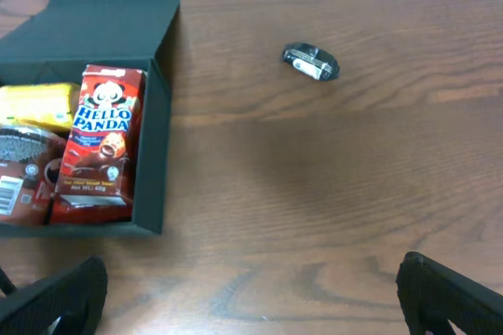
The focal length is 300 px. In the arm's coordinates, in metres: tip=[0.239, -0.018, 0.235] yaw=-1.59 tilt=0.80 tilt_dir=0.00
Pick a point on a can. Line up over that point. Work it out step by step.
Can: pixel (13, 191)
Spot straight below the gripper: (252, 281)
Error right in the picture ≈ -0.235 m
Error up in the picture ≈ 0.080 m
Picture right, in the arm's axes = (cos(yaw), sin(yaw)) = (cos(-1.59), sin(-1.59)) = (-0.019, -1.000)
Picture up, in the arm's axes = (-sin(yaw), cos(yaw)) = (1.000, -0.019)
Move = error right * picture right + error up * picture up = -0.235 * (-0.019, -1.000) + 0.080 * (1.000, -0.019) = (0.084, 0.233) m
New position = tip + move = (0.239, -0.018) + (0.084, 0.233) = (0.323, 0.215) m
Length of the move = sqrt(0.084^2 + 0.233^2) = 0.248 m
Already lined up (within 0.02 m)? 0.248 >= 0.02, so no
